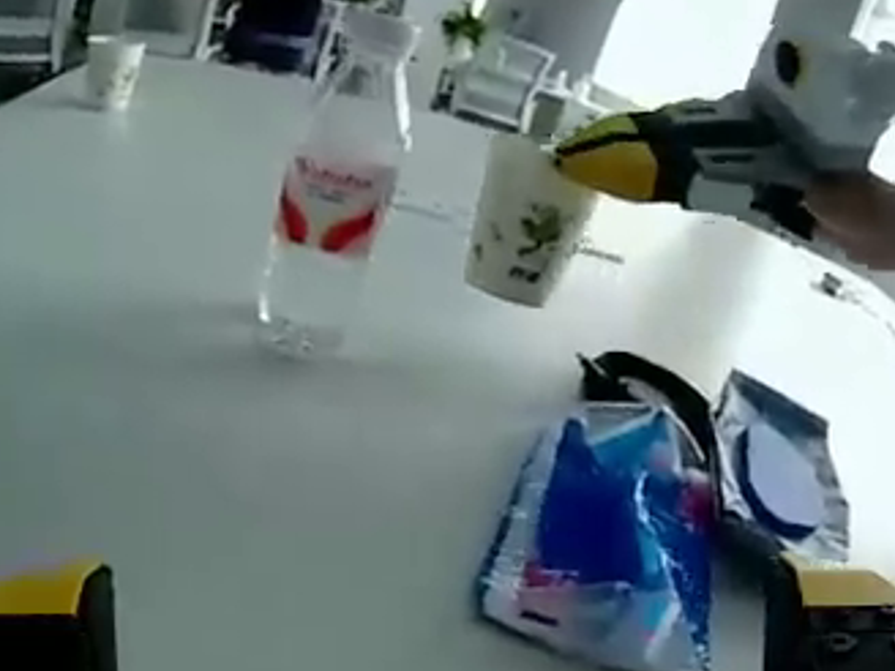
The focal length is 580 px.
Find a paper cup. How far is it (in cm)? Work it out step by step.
Position in the image: (533, 214)
Edges: (475, 210), (582, 234)
Span in the image = √((582 − 475)² + (234 − 210)²) = 110 px
Real span ≈ 5.7 cm
Depth = focal length × real span / span in the image = 580 × 5.7 / 110 = 30.1 cm
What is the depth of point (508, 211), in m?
0.29
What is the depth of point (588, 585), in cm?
18.6
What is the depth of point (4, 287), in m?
0.26
